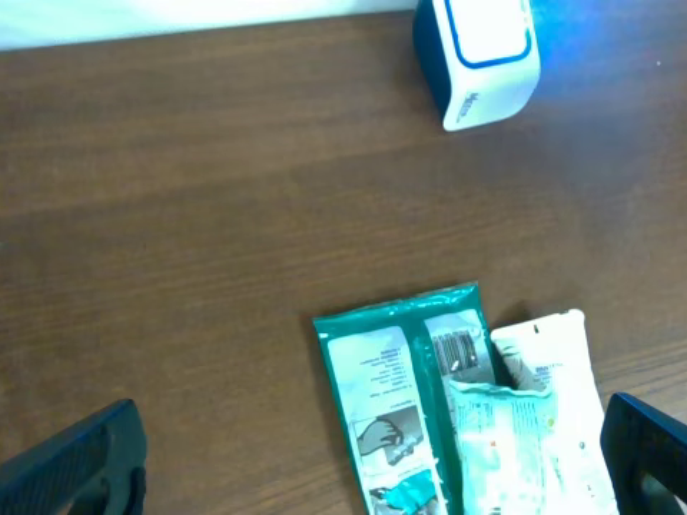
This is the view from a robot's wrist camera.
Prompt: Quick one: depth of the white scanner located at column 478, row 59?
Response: 382 millimetres.

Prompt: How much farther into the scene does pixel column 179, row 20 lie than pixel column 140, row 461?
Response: 329 millimetres.

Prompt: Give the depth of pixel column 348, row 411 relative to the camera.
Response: Estimated at 342 millimetres.

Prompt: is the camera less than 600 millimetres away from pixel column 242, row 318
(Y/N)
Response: Y

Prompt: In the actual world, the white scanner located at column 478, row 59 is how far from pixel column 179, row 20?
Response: That's roughly 269 millimetres.

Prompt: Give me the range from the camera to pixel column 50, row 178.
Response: Pixel column 50, row 178 sits about 385 millimetres away.

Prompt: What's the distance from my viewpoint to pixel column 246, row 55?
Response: Approximately 435 millimetres.

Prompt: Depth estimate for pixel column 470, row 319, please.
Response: Roughly 380 millimetres.

